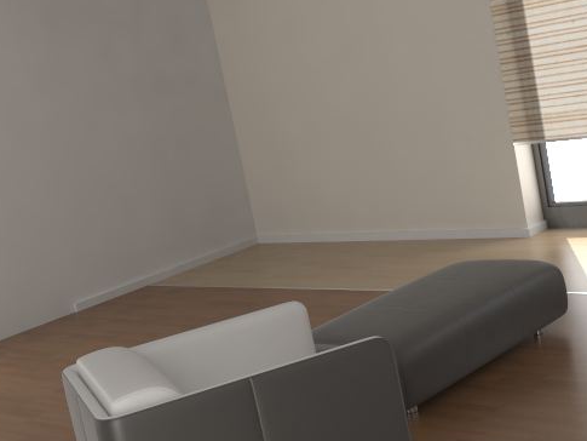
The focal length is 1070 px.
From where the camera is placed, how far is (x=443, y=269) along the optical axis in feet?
17.5

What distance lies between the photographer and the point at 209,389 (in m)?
3.07

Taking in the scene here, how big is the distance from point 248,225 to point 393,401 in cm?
589

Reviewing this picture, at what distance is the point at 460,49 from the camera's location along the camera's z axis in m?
7.26

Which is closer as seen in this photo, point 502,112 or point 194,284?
point 502,112

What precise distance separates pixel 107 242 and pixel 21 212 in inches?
29.6

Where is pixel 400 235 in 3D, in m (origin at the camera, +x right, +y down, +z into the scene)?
(0.80, 0.11, 8.03)

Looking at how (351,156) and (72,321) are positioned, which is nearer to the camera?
(72,321)

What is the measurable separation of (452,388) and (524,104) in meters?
2.93

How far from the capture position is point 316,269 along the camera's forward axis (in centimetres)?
761

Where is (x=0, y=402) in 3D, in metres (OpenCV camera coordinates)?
(-1.60, 0.99, 5.87)

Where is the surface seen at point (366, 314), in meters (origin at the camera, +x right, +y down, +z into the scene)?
(0.32, 0.42, 4.75)

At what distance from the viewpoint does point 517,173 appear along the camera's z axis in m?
7.19

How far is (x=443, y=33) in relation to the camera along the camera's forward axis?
7320 mm

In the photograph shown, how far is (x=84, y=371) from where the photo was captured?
3449mm

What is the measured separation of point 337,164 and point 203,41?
1.56 metres

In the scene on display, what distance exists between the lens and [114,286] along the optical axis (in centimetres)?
812

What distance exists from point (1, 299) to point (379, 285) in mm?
2662

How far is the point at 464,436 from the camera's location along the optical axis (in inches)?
160

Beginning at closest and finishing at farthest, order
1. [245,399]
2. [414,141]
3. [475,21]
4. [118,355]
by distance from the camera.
[245,399] → [118,355] → [475,21] → [414,141]

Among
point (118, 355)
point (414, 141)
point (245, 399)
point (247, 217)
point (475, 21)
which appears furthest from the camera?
point (247, 217)

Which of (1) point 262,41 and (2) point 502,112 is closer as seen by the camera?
(2) point 502,112

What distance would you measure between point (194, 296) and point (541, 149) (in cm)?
261
